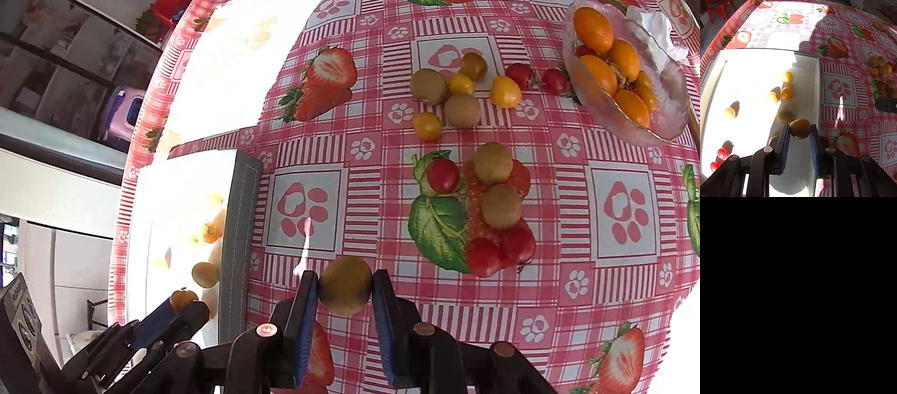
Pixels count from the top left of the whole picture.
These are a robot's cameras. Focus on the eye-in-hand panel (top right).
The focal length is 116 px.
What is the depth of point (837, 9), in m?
0.37
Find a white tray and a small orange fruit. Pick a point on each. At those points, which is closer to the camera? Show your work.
White tray: pixel (817, 75), depth ≈ 19.5 cm
Small orange fruit: pixel (800, 128), depth ≈ 11.5 cm
Compare the depths: 11.5 < 19.5
Closer: small orange fruit
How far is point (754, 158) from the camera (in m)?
0.07
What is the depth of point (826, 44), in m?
0.26
